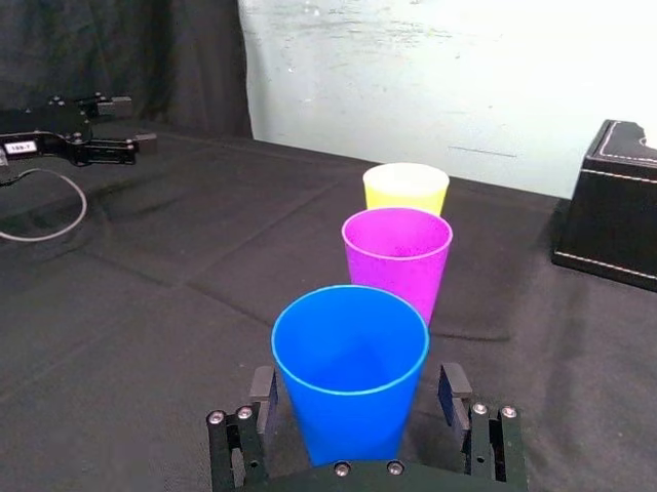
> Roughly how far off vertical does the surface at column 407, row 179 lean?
60°
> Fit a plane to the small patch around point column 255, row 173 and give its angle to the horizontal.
0°
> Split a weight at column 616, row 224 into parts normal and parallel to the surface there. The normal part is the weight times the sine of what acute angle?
2°
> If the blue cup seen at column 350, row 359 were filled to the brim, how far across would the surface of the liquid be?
0.060 meters
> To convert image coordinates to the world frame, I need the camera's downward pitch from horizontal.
31°
